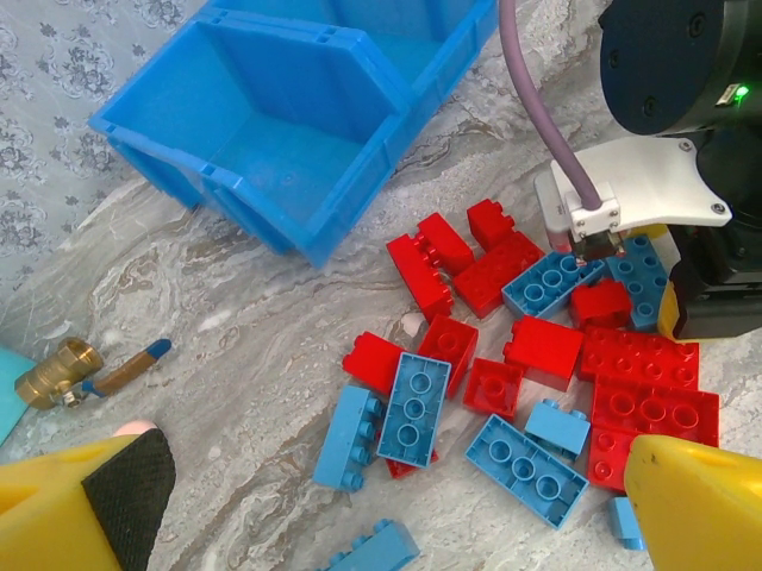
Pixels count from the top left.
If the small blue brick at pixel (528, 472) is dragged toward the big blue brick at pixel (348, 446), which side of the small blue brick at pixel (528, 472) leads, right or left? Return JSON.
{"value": "left"}

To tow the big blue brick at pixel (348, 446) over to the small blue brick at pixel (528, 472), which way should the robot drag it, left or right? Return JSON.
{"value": "right"}

